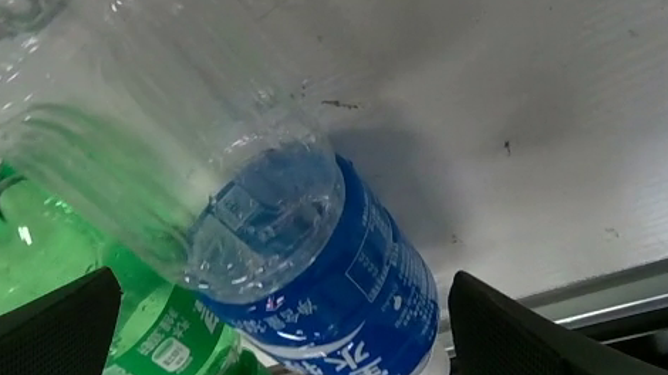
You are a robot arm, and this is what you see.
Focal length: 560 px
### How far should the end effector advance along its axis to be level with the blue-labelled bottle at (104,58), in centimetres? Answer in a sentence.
In the pointing direction, the distance still to close between the jaws and the blue-labelled bottle at (104,58) is 6.5 centimetres.

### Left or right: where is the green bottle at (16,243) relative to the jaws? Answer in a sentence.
For alignment with the green bottle at (16,243), the direction of travel is left.

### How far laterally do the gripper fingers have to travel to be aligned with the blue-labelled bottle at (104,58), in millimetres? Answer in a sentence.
To line the gripper up with the blue-labelled bottle at (104,58), it needs to move 57 millimetres to the left.

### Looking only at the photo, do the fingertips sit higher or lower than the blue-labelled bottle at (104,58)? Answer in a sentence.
The fingertips are lower in the photo.

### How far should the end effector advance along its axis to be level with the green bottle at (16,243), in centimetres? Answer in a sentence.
The gripper's remaining advance to be level with the green bottle at (16,243) is 2.4 centimetres.

